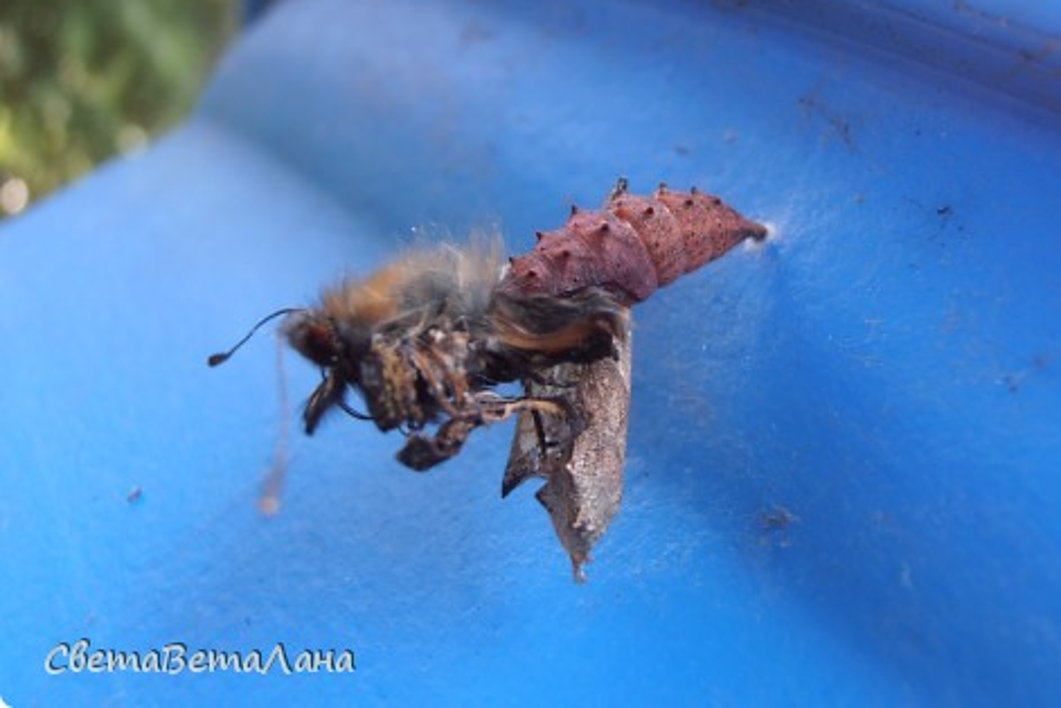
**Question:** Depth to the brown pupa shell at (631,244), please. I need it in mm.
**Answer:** 82 mm

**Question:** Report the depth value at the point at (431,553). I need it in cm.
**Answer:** 8.3 cm

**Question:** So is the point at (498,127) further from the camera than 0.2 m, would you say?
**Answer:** no

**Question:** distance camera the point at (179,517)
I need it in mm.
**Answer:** 88 mm

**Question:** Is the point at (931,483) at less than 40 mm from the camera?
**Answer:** no

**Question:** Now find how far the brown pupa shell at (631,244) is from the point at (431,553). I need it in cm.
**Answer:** 1.8 cm

